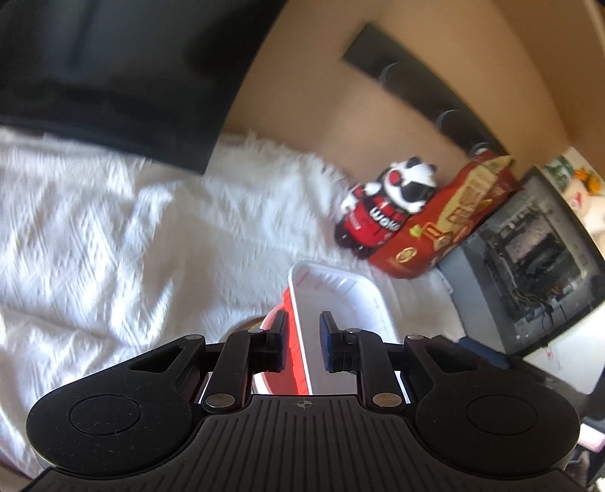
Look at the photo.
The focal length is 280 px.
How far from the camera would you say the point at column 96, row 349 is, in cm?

23.0cm

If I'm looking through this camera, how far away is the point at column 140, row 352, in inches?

9.9in

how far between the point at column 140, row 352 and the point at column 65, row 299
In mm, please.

113mm

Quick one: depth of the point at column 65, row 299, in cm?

23.5cm

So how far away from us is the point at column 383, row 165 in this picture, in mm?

571mm

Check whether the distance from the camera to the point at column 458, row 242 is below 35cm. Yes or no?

no

